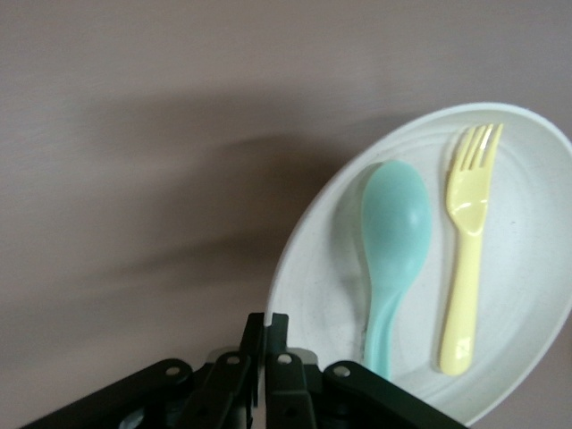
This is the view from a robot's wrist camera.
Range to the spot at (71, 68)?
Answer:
6.5 inches
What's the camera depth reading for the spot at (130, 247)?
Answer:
7.6 inches
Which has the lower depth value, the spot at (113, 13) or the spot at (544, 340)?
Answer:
the spot at (113, 13)
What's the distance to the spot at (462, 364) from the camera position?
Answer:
7.9 inches
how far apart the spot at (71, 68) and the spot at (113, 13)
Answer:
1.3 inches
